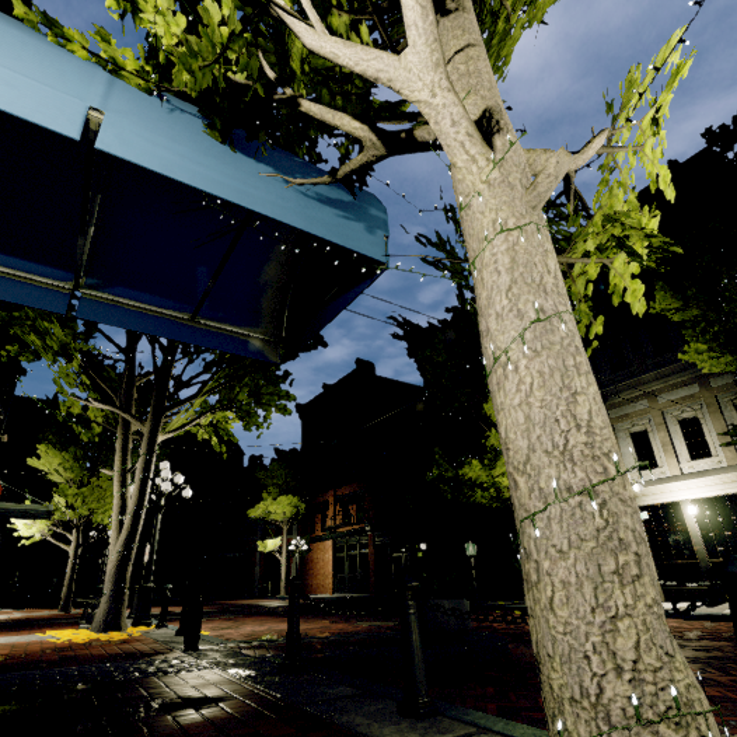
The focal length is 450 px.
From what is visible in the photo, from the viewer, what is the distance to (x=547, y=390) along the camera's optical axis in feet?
4.46

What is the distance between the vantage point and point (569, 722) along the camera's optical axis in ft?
3.40

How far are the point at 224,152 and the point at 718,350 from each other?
1346cm

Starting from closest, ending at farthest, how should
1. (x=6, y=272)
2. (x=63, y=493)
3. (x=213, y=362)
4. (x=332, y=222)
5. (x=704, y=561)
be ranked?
(x=332, y=222) < (x=6, y=272) < (x=213, y=362) < (x=704, y=561) < (x=63, y=493)

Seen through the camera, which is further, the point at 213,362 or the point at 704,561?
the point at 704,561

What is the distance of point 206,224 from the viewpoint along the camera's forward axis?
440 cm

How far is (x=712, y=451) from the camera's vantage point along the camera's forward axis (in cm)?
1457

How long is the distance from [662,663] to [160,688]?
4.41 m

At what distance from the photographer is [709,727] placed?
3.23 ft

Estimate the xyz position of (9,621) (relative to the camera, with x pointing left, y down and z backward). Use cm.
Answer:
(1052, 740, -1245)

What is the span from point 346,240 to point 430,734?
313 centimetres

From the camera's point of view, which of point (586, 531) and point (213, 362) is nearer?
point (586, 531)

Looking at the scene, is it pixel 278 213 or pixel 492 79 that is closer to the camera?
pixel 492 79

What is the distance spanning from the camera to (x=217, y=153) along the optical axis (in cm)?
283

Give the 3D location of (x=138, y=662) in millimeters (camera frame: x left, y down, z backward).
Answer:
(2740, 3482, -5108)

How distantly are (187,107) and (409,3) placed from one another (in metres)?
1.99

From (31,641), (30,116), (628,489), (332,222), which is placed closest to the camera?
(628,489)

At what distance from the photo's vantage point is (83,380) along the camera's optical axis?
391 inches

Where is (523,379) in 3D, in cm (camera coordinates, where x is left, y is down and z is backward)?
(-47, 3, -140)

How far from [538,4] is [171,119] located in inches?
137

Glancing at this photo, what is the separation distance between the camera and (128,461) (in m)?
10.3

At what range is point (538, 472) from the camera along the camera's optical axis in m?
1.27

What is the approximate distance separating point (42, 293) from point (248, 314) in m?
1.83
